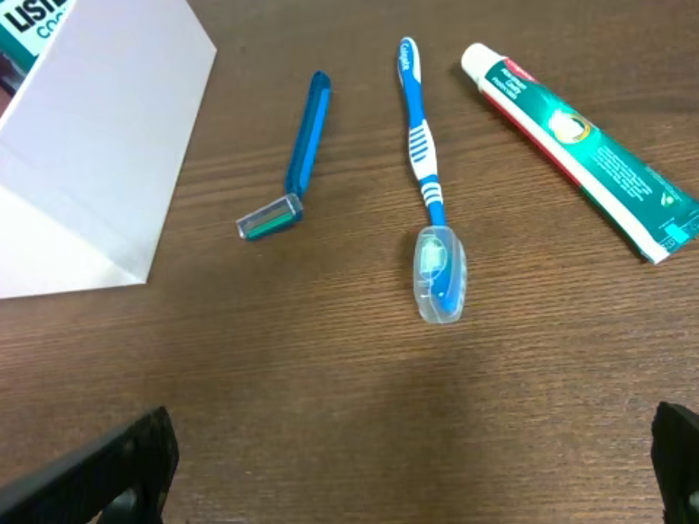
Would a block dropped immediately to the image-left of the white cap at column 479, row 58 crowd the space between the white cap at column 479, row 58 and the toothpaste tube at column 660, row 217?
no
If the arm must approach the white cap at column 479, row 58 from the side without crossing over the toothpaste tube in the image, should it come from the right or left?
left
